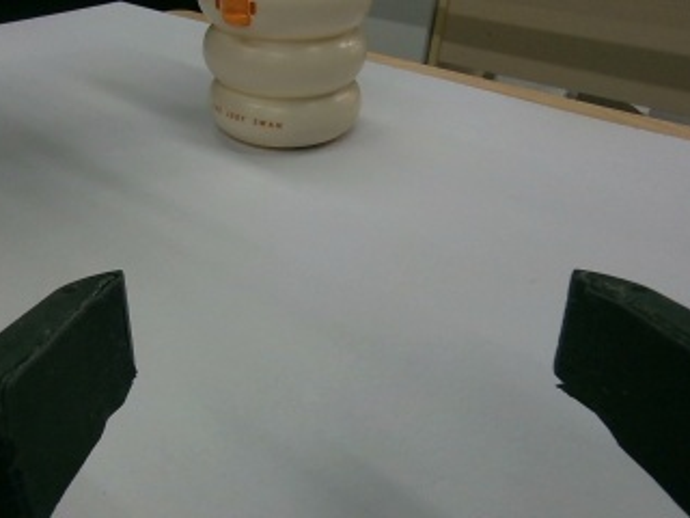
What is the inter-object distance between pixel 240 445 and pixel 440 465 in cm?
6.2

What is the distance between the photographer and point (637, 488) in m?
0.147

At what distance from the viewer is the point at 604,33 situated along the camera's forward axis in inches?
48.18

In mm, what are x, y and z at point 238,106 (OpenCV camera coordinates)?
(-65, -93, 280)

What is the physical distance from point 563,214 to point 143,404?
227 mm

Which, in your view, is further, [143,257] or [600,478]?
[143,257]

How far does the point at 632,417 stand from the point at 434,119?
0.301m

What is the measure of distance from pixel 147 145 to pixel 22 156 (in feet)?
0.244

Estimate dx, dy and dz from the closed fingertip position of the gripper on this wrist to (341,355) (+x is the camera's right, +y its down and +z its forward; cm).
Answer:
(0.0, 2.9, 6.3)

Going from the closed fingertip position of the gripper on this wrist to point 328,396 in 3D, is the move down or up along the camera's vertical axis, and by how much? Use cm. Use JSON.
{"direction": "down", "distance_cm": 4.1}

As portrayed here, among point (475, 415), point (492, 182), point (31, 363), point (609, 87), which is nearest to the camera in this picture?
point (31, 363)

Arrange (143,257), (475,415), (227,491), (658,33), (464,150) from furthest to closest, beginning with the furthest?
(658,33) > (464,150) > (143,257) > (475,415) > (227,491)

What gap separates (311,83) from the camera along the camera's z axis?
272 mm

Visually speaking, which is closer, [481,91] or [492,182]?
[492,182]

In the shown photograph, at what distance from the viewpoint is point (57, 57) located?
1.351 feet

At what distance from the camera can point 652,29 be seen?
117.1 cm

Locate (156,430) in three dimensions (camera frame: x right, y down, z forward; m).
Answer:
(-0.060, 0.055, 0.145)

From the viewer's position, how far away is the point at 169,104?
343mm

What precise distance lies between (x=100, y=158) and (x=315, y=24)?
0.493 feet

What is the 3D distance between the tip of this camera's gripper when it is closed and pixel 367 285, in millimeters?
95

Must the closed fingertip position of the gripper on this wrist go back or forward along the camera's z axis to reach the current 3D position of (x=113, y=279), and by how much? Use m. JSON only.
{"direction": "back", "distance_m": 0.034}

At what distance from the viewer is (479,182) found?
0.285m

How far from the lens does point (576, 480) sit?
0.483ft

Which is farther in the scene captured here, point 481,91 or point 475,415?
point 481,91

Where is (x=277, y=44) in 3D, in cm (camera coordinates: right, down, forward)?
(-3.8, -11.9, 25.7)

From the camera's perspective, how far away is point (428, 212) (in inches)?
10.03

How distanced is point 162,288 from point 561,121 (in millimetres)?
315
